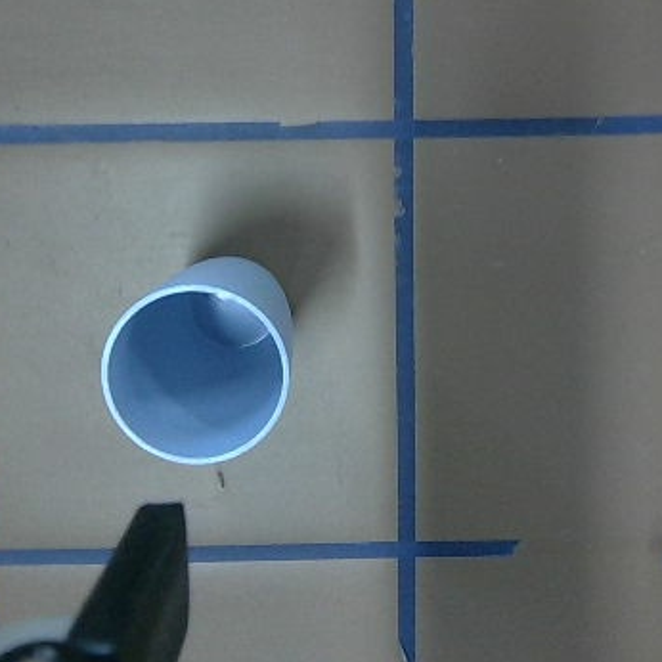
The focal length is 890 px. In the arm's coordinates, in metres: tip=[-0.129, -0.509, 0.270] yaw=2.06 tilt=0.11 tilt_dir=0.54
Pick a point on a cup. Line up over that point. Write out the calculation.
Cup: at (196, 366)
Spot straight below the gripper: (404, 203)
Gap right in the picture ≈ -0.101 m
Gap up in the picture ≈ -0.074 m
Picture right, in the arm's axes = (cos(yaw), sin(yaw)) = (cos(2.06), sin(2.06)) = (-0.470, 0.883)
Picture up, in the arm's axes = (-sin(yaw), cos(yaw)) = (-0.883, -0.470)
Move = gap right × picture right + gap up × picture up = -0.101 × (-0.470, 0.883) + (-0.074) × (-0.883, -0.470) = (0.113, -0.054) m
Goal = tip + move = (-0.129, -0.509) + (0.113, -0.054) = (-0.016, -0.563) m
Distance to move = √(0.113² + (-0.054)²) = 0.125 m
Already lined up (within 0.02 m)? 0.125 ≥ 0.02, so no
